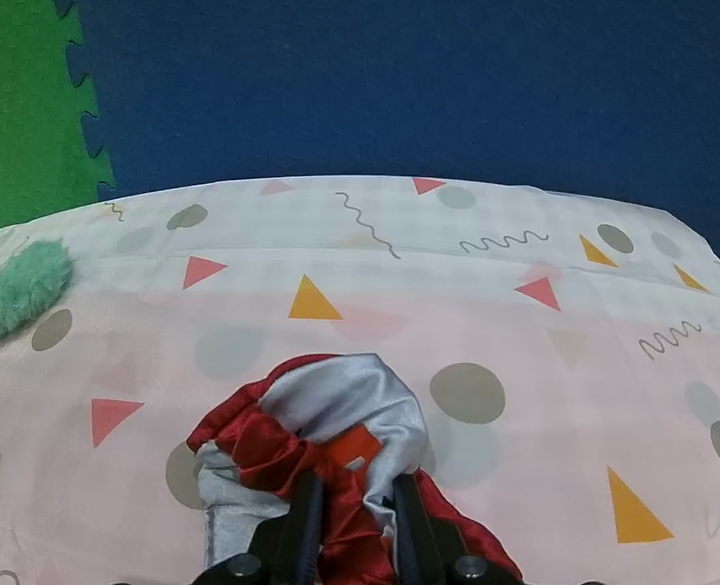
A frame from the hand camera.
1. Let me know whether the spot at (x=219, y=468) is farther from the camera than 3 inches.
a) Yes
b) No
a
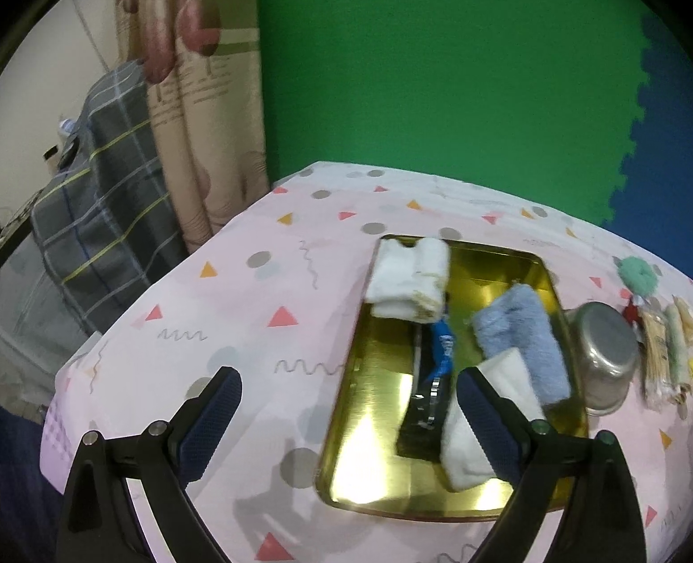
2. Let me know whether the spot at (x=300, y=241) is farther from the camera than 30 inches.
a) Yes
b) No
b
